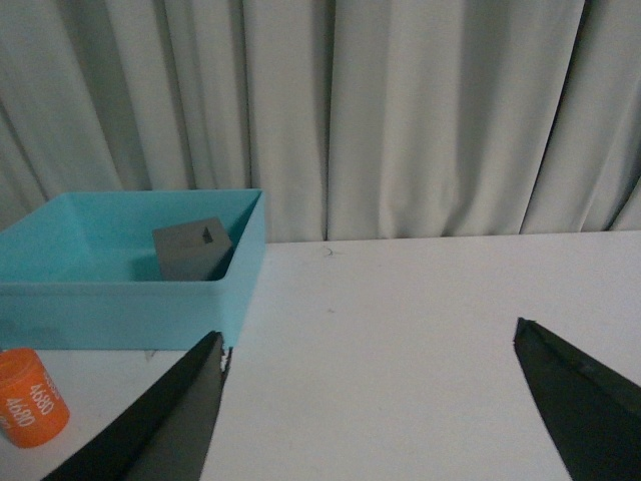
Input: what is distance of the point at (285, 139) to the camera
Output: 56.2 cm.
Input: Under 100 cm from the camera, the point at (577, 319)? (yes/no)
Output: Yes.
Input: Less than 100 cm from the camera: is that where the point at (386, 85) is? (yes/no)
Output: Yes.
